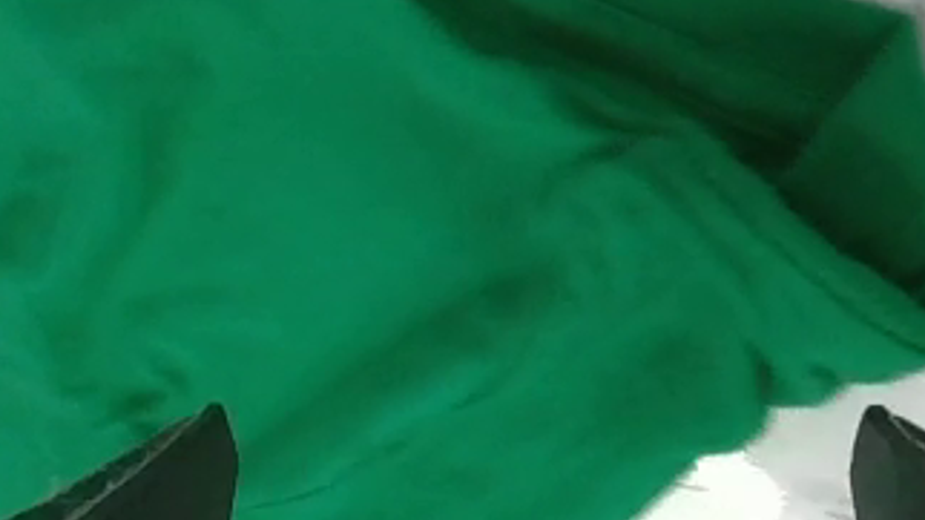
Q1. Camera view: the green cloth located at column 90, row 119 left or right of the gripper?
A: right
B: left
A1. B

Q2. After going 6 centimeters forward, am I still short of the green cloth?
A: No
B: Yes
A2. B

